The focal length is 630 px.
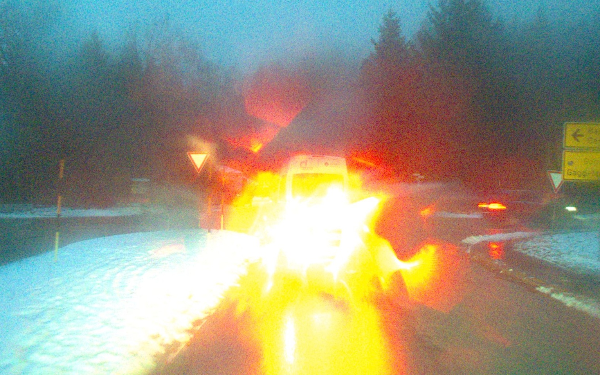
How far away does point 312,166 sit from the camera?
19.0m

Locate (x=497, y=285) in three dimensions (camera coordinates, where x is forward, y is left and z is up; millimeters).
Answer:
(11246, -3579, -1693)

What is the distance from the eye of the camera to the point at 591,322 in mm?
7970

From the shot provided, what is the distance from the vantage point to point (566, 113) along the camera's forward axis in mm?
14635

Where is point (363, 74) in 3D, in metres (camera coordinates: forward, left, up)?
(59.75, -6.04, 10.20)

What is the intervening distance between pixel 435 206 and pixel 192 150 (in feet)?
89.1

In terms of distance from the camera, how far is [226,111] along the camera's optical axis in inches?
928

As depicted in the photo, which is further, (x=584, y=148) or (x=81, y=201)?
(x=81, y=201)

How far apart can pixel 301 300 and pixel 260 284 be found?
2.82ft

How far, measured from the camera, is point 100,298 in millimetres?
8246

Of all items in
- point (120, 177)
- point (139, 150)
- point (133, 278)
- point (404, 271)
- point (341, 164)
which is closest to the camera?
point (133, 278)

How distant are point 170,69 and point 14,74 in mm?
22027

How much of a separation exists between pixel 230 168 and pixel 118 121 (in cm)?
2713

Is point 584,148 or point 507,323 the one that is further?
point 584,148

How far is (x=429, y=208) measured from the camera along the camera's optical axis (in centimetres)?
4659

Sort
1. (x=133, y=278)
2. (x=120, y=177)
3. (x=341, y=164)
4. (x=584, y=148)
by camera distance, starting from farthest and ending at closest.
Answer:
(x=120, y=177) > (x=341, y=164) > (x=584, y=148) > (x=133, y=278)

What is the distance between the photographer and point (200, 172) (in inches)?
925

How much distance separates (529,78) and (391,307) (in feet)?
27.3

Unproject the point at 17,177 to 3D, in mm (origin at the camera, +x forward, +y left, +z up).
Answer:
(41105, 17843, 624)

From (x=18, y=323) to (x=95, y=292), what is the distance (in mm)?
2275

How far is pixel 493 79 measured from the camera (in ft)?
181

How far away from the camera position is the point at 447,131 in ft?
188

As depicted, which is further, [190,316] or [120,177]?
[120,177]
